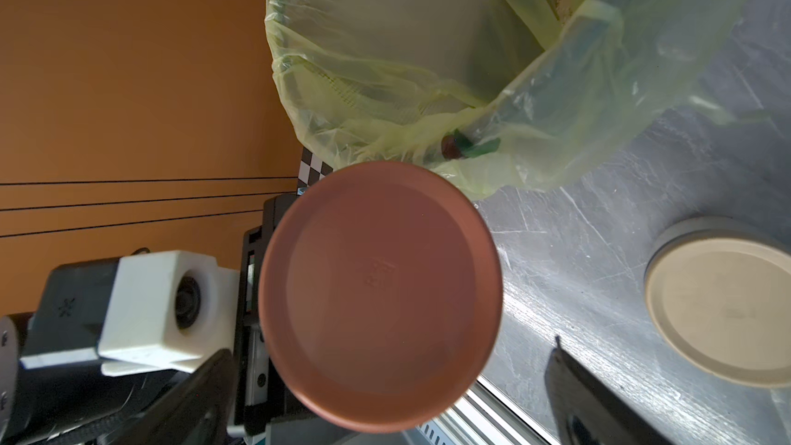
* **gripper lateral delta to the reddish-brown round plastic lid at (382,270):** Left by 0.1 inches.
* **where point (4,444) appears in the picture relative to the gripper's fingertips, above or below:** Below.
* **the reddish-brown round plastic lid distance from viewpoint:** 3.7 inches.
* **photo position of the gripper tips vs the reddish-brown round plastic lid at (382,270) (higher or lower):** Lower.
